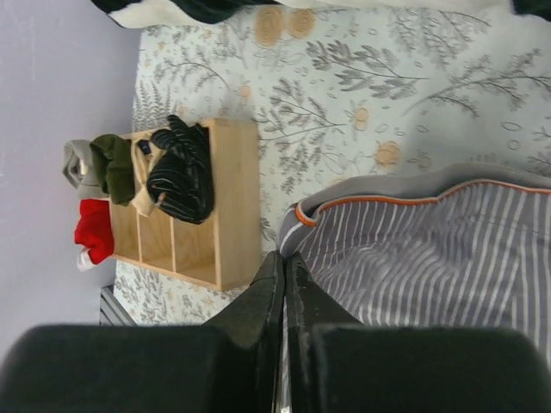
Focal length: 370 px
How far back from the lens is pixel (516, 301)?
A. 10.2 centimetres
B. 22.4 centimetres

B. 22.4 centimetres

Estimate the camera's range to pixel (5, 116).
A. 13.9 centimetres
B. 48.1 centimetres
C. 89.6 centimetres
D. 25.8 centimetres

B. 48.1 centimetres

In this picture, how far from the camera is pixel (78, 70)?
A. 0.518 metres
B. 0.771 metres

A. 0.518 metres

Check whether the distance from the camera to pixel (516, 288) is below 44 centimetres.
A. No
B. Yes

B. Yes

